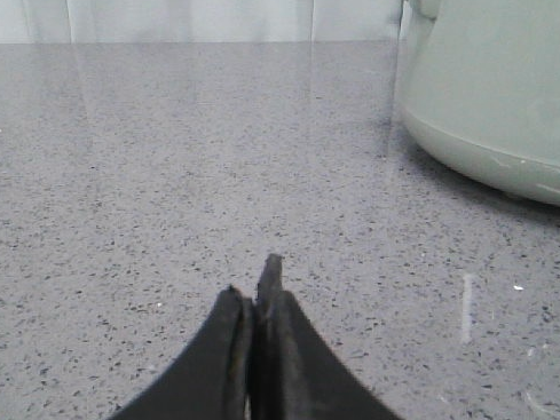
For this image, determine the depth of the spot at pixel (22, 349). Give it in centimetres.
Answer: It's roughly 21.7cm from the lens.
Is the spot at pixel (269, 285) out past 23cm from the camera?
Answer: Nope.
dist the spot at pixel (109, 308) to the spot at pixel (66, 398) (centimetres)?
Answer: I get 5.1cm.
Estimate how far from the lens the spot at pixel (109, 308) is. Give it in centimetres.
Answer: About 24.0cm from the camera.
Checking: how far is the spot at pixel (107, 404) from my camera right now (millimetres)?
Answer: Its depth is about 193mm.
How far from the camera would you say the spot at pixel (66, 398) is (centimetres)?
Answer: 19.5cm.
